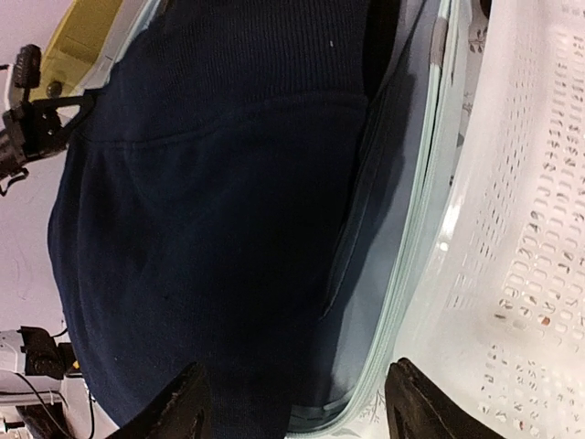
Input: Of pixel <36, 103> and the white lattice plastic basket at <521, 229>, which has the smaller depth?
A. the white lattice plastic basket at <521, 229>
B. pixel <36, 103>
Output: A
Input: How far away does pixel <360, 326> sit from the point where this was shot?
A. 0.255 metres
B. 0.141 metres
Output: B
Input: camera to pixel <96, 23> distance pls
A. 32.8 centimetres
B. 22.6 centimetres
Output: A
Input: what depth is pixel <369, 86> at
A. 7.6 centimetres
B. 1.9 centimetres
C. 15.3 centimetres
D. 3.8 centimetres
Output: C
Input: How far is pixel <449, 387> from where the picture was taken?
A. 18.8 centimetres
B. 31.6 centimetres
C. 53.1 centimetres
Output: A
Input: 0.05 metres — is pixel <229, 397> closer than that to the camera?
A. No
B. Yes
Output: A
